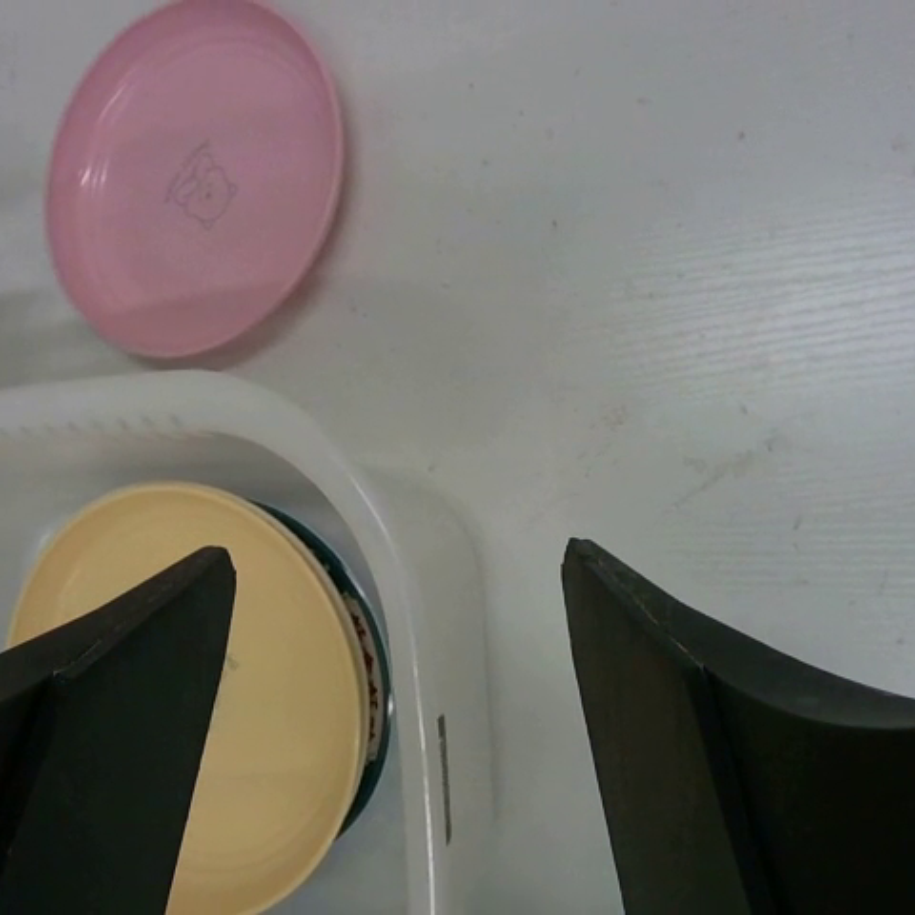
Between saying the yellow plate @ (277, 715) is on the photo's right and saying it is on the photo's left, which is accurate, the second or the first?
the second
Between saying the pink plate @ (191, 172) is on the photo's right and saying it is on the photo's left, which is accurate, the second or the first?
the second
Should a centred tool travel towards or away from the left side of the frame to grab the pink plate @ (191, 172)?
towards
